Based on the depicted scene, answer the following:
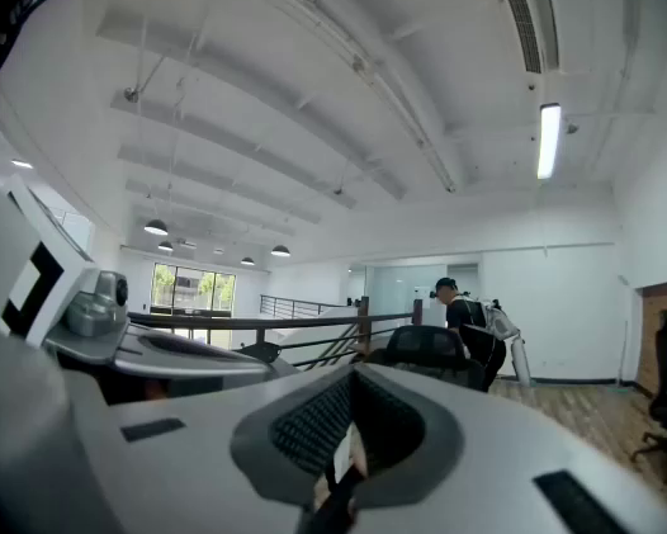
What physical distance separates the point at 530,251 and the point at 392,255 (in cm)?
264.0

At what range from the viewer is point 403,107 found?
1764 mm

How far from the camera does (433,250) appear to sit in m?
3.437

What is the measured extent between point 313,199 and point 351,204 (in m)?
0.911

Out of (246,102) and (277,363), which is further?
(246,102)

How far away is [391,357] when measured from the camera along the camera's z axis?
791 millimetres

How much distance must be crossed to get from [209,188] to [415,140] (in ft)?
14.337

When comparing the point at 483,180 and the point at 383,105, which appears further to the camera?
the point at 483,180

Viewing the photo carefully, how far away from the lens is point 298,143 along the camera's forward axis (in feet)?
9.364

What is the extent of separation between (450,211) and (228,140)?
4.203 m

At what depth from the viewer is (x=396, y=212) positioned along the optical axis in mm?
4189

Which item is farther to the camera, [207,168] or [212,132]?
[207,168]

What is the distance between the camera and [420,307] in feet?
11.064

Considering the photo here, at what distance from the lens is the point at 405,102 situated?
1.726 metres

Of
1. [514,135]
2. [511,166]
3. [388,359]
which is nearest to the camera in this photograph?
[388,359]

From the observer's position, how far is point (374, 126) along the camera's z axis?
2378mm

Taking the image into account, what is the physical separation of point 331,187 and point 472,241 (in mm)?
3000

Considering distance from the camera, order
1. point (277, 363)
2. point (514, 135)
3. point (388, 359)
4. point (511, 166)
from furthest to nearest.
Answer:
point (511, 166), point (514, 135), point (277, 363), point (388, 359)

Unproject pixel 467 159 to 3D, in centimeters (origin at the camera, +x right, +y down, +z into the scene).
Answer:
(221.4, -184.7, 252.9)

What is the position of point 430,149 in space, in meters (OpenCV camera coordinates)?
(1.377, -1.739, 2.325)

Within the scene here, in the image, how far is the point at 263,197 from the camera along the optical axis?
4287 mm

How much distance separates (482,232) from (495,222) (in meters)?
0.295

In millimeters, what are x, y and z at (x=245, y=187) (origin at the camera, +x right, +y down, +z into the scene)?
(-2020, -1791, 4046)
